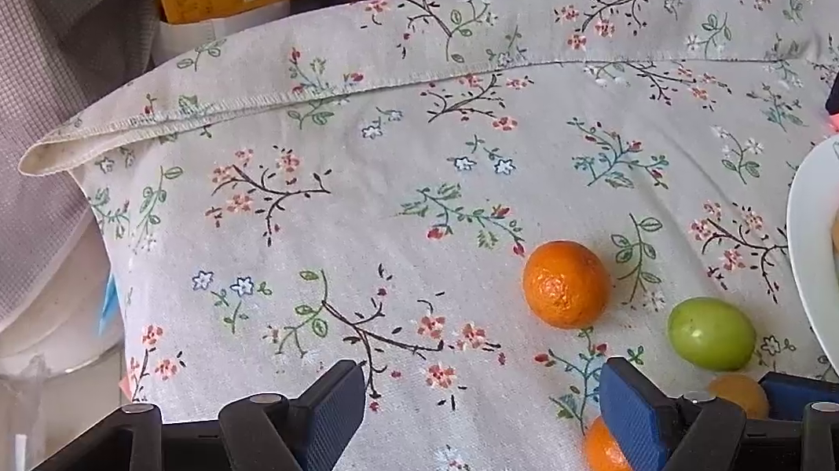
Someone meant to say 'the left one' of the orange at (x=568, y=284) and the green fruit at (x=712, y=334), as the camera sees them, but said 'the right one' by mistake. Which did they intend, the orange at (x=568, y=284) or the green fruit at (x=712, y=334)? The orange
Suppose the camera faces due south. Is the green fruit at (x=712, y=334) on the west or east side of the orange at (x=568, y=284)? West
